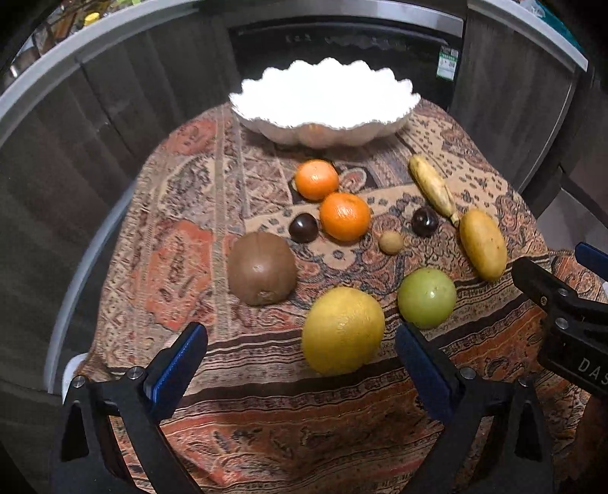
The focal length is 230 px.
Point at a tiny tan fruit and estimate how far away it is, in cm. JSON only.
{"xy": [391, 241], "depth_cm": 19.7}
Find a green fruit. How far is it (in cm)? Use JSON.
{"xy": [427, 294], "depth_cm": 14.9}
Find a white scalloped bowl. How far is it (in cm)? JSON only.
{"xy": [328, 103], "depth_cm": 35.1}
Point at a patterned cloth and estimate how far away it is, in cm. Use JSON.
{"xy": [256, 422], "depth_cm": 15.0}
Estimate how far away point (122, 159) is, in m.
0.36
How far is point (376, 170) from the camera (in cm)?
26.7
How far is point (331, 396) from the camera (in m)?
0.16
